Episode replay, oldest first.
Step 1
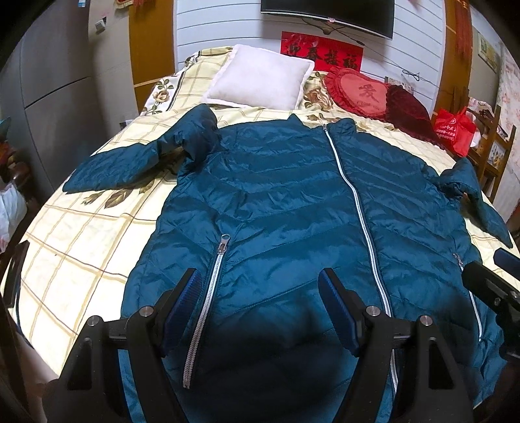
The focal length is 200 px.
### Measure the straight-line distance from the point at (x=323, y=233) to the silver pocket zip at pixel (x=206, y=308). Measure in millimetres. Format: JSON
{"estimate_mm": 149}

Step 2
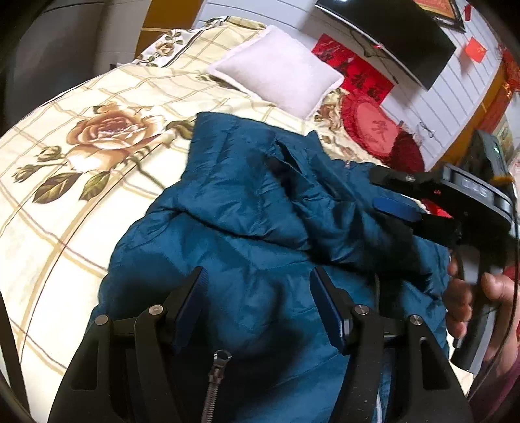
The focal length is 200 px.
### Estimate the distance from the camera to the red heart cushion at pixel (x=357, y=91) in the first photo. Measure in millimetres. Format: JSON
{"estimate_mm": 842}

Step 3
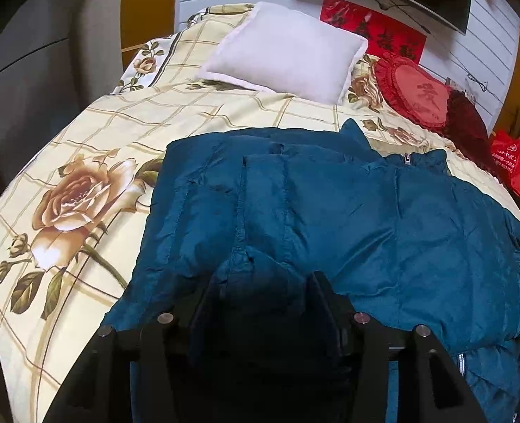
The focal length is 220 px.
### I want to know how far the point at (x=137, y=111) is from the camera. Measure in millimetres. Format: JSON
{"estimate_mm": 339}

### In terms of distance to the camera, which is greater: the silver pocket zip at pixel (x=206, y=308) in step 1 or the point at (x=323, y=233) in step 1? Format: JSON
{"estimate": "point at (x=323, y=233) in step 1"}

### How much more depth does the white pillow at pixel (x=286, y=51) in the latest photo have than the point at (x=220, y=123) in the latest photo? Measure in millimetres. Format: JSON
{"estimate_mm": 146}

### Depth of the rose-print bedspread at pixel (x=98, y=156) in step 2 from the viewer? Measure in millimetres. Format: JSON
{"estimate_mm": 182}

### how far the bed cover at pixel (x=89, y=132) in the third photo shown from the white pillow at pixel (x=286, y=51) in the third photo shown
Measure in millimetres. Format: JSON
{"estimate_mm": 490}

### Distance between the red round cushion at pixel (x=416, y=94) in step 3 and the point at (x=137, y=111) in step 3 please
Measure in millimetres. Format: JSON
{"estimate_mm": 962}

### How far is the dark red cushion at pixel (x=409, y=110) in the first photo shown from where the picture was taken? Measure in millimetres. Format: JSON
{"estimate_mm": 837}

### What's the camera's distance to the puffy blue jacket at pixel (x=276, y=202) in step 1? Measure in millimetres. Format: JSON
{"estimate_mm": 259}

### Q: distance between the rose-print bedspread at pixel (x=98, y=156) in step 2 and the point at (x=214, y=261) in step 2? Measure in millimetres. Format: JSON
{"estimate_mm": 206}

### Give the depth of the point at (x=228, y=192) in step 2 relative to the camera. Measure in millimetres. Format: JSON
{"estimate_mm": 176}

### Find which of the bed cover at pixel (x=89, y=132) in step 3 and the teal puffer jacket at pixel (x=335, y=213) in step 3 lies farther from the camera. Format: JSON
{"estimate": "bed cover"}

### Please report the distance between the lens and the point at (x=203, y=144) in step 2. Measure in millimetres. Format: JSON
{"estimate_mm": 213}

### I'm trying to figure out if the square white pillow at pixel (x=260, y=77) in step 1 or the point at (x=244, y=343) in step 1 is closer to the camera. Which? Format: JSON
{"estimate": "point at (x=244, y=343) in step 1"}

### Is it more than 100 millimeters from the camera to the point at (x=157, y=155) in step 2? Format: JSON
{"estimate": true}

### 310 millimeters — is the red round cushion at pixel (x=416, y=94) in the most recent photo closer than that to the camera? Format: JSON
{"estimate": false}

